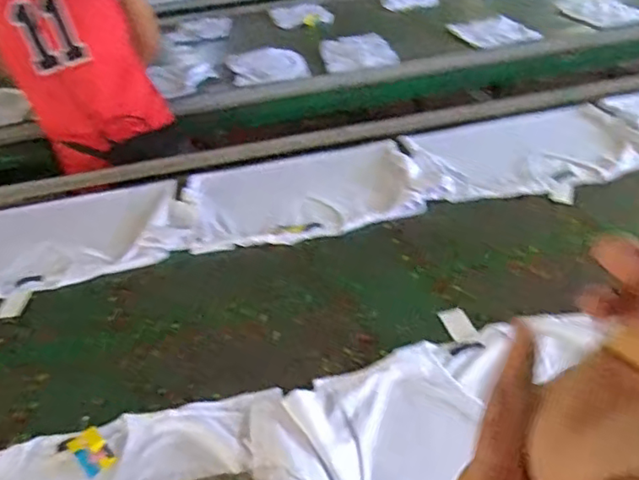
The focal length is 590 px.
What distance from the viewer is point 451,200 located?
1.193 m

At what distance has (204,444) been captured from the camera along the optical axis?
2.492ft

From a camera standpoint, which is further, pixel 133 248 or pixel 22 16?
pixel 22 16

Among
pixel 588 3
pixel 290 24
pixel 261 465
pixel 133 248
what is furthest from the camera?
pixel 290 24

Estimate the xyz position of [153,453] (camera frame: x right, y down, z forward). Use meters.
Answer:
(-0.211, 0.272, 0.759)

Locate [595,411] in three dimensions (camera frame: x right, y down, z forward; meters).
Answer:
(0.104, 0.065, 0.216)

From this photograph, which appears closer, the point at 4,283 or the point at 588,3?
the point at 4,283

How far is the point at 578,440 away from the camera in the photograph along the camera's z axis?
214 mm

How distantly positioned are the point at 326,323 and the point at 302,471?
0.283 meters

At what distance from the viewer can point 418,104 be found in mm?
2003

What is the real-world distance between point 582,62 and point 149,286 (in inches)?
60.56

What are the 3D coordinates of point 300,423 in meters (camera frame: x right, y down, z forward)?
(-0.023, 0.235, 0.751)

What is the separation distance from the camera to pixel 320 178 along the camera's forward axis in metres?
1.290

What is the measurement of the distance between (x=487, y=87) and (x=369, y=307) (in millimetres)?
1280

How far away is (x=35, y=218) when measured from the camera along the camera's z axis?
129.3 centimetres

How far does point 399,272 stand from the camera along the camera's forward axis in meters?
0.997

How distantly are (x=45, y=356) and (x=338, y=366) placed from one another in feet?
1.541

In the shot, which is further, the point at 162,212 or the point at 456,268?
the point at 162,212

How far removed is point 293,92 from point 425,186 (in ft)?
2.879

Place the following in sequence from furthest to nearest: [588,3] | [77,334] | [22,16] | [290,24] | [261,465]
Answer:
[290,24], [588,3], [22,16], [77,334], [261,465]

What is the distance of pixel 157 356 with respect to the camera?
3.025 feet

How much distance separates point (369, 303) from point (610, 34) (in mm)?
1589

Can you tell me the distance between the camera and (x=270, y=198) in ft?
4.073
